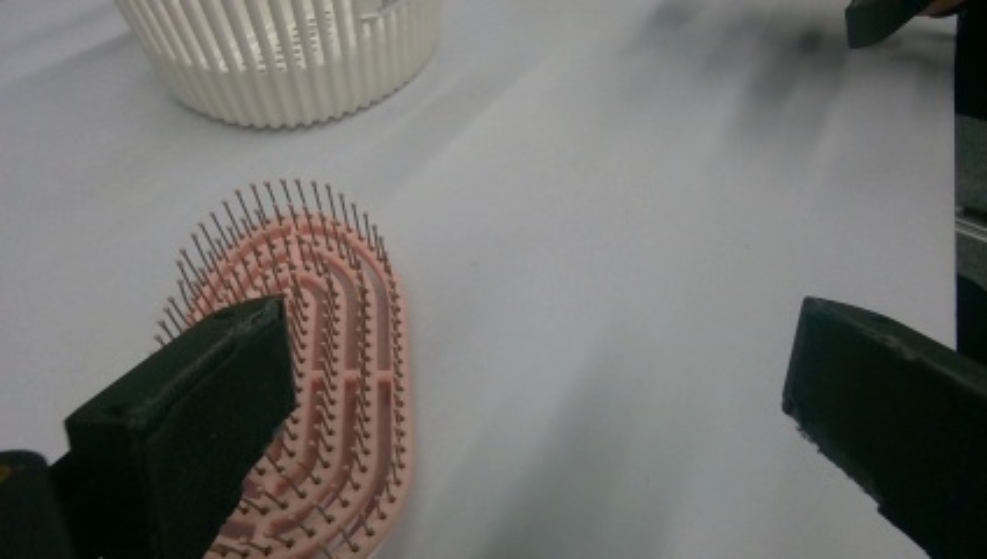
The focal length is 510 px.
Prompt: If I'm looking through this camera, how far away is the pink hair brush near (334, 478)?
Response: about 5.4 inches

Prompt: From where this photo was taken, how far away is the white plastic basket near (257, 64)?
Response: about 8.1 inches

